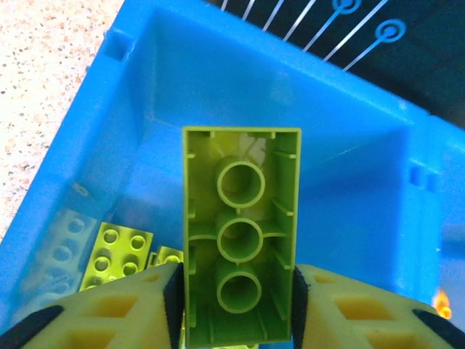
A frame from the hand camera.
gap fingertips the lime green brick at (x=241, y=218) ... 23 mm
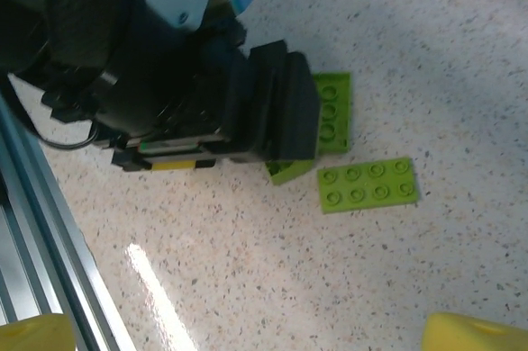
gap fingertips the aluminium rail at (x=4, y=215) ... 314 mm
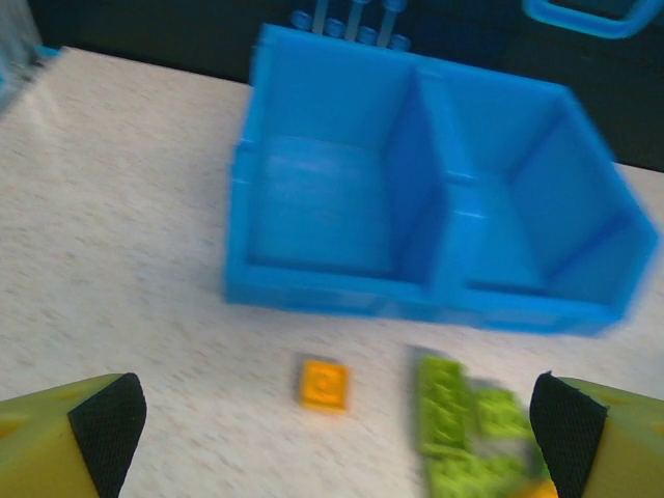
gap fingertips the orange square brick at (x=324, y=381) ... 198 mm
